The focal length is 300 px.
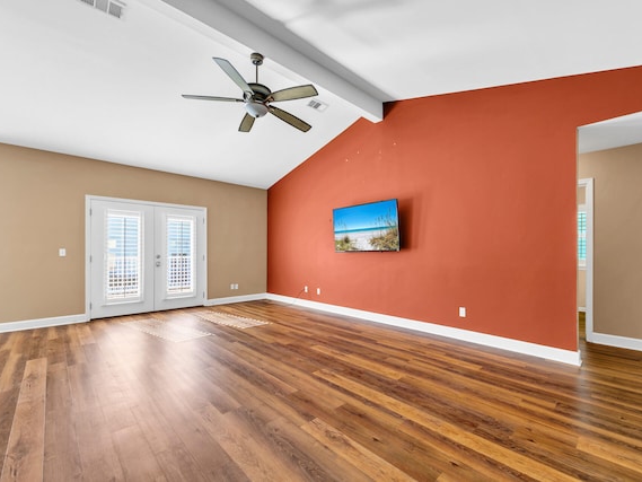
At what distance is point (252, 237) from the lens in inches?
292

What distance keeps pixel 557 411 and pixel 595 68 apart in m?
3.38

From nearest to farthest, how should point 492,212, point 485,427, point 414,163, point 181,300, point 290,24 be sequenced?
point 485,427
point 290,24
point 492,212
point 414,163
point 181,300

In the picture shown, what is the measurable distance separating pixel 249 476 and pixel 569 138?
14.1 ft

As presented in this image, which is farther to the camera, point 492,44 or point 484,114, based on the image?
point 484,114

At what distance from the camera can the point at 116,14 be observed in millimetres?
2817

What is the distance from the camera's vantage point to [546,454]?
1749 mm

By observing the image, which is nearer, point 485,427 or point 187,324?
point 485,427

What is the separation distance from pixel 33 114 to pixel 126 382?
3.84 meters

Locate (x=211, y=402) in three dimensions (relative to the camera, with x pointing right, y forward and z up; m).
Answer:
(-0.88, 2.41, -1.30)

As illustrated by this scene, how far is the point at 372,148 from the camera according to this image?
517 centimetres

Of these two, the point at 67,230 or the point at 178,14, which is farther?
the point at 67,230

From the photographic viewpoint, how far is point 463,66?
11.0 feet

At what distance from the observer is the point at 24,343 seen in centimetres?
399

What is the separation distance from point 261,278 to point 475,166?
214 inches

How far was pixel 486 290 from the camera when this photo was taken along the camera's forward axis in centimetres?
379

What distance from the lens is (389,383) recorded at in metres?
2.72

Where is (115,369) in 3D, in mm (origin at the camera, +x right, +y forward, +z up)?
(-2105, 3092, -1323)

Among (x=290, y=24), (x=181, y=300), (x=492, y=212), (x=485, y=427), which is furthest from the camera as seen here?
(x=181, y=300)

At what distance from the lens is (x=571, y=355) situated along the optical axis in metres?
3.13

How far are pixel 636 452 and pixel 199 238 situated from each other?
6.80 m

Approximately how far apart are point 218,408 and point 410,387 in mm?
1625

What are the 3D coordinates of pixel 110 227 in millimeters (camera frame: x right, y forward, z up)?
(-3837, 5487, 247)
